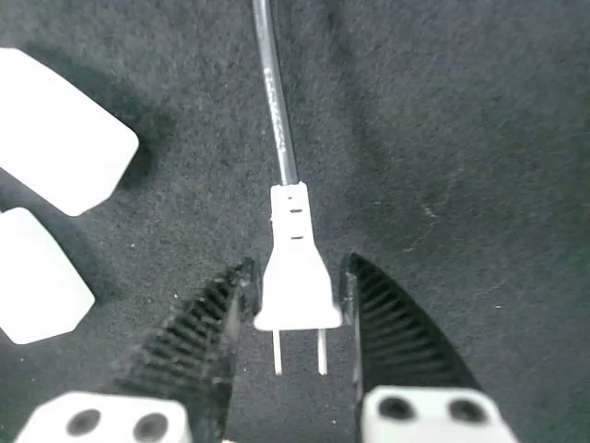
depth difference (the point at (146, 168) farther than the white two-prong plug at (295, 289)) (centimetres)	3.1
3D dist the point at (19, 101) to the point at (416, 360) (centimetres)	13.1
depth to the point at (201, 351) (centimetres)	9.2
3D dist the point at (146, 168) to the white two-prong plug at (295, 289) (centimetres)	7.2
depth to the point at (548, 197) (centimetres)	14.8
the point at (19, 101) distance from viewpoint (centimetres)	12.6
